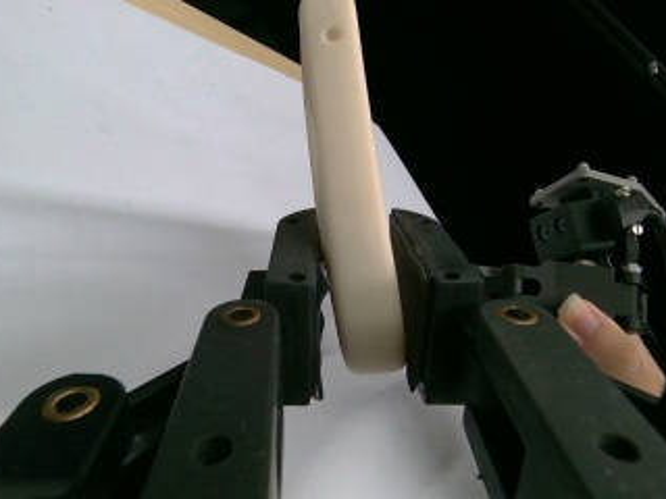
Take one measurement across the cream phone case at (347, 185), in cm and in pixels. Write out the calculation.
Physical span ≈ 1.4 cm
Edge pixels: (315, 190), (379, 181)
Span in the image = √((379 − 315)² + (190 − 181)²) = 65 px
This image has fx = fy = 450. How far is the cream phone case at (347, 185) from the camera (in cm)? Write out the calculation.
Depth = focal length × physical span / span in the image = 450 × 1.4 / 65 = 9.7 cm
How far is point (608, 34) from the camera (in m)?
0.940
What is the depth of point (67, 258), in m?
0.188
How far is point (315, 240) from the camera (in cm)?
10.1
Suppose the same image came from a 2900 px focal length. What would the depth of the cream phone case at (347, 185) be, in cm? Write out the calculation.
Depth = focal length × physical span / span in the image = 2900 × 1.4 / 65 = 62.5 cm
